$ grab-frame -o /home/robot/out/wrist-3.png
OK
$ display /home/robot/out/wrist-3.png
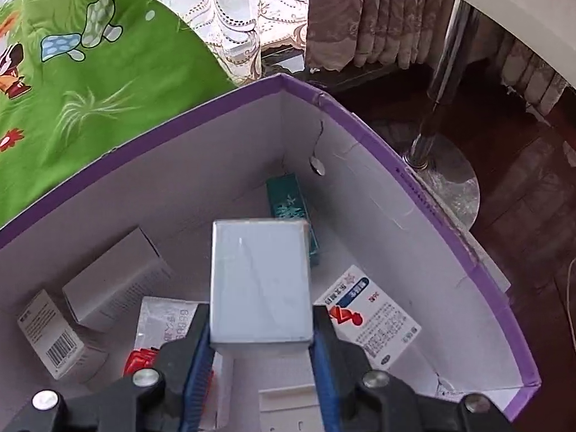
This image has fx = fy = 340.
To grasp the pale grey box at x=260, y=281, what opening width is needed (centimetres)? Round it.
3 cm
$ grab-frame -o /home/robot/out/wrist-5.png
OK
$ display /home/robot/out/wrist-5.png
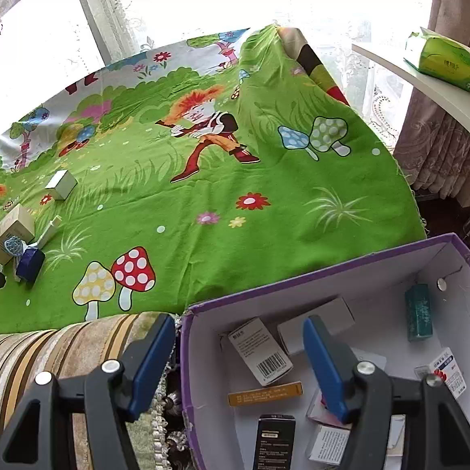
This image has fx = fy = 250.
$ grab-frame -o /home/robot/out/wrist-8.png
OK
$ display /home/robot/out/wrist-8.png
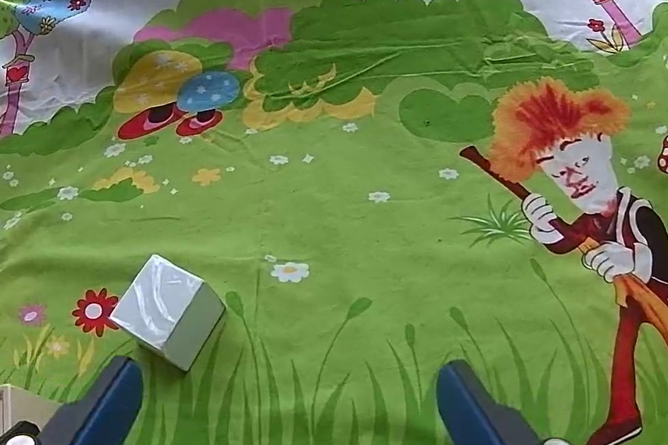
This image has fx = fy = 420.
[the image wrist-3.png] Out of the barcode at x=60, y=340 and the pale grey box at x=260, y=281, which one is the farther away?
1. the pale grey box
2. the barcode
2. the barcode
